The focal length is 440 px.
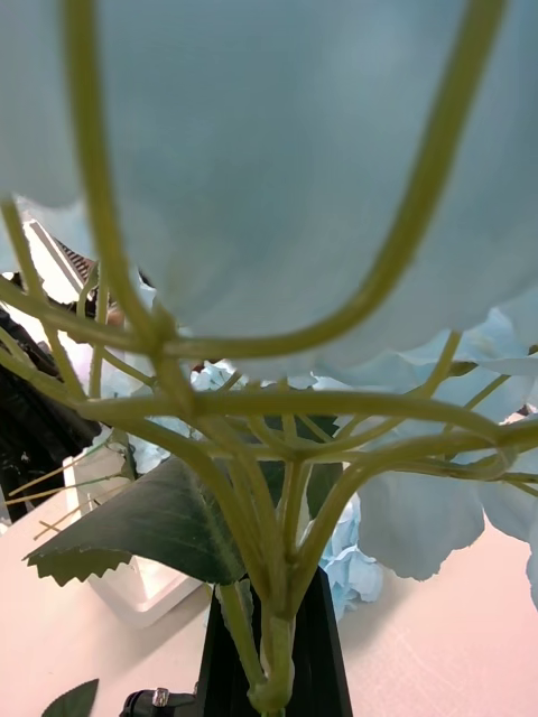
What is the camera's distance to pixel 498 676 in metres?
0.347

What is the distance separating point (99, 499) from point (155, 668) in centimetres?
25.1

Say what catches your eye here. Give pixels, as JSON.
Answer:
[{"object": "held blue flower", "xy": [281, 167]}]

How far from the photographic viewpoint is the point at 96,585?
47.2cm

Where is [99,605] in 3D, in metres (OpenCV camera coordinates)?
(-0.215, 0.323, 0.573)

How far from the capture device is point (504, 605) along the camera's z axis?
384 millimetres

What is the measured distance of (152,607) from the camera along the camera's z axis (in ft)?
1.599

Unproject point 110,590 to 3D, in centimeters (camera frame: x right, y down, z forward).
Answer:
(-16.6, 25.1, 47.3)

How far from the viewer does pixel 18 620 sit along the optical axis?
2.000 feet

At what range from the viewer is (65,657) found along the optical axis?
0.527 meters

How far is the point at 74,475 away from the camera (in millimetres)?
630

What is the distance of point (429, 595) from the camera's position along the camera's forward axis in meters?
0.417

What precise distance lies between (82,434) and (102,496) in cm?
39.7

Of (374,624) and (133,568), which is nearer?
(374,624)

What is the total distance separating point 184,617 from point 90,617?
147 mm
